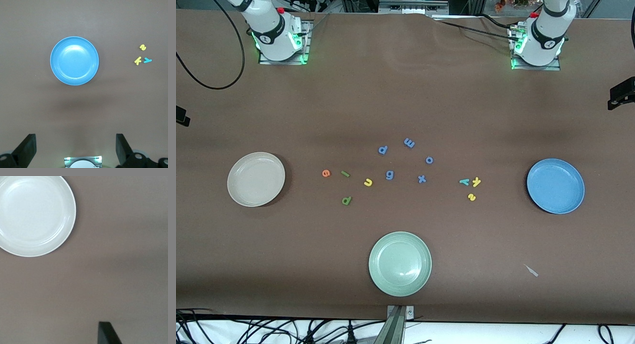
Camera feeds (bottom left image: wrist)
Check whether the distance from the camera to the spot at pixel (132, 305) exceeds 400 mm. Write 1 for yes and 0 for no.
1
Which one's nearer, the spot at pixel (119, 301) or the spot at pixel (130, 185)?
spot at pixel (130, 185)
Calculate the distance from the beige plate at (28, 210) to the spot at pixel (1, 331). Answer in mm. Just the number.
309
